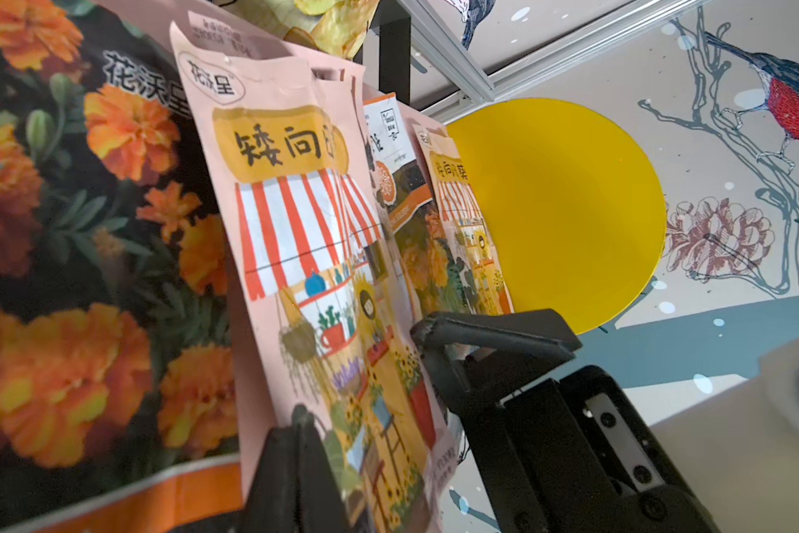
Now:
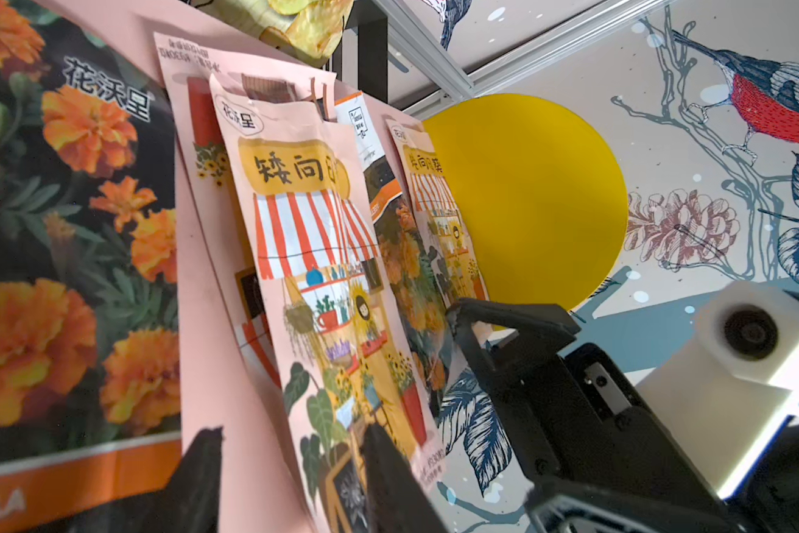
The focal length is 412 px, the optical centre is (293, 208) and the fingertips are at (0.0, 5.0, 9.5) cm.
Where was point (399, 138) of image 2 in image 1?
[425, 144]
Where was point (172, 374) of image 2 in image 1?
[227, 393]
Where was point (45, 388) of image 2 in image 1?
[106, 421]
